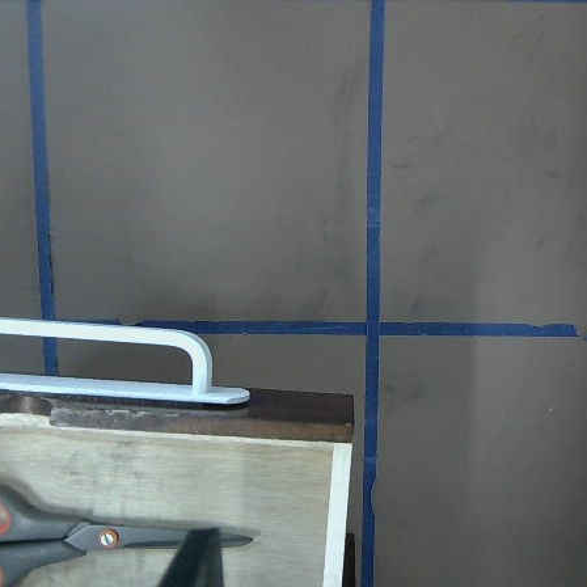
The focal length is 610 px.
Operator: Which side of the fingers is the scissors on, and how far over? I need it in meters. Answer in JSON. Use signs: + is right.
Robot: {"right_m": -0.213}
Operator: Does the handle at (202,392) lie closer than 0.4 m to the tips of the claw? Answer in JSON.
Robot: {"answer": true}
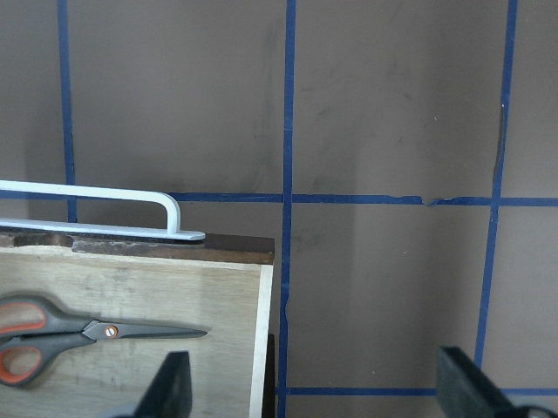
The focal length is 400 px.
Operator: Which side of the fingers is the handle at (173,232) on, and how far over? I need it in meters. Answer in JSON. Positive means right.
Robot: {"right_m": -0.094}
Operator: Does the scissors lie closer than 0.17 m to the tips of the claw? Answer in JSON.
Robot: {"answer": false}
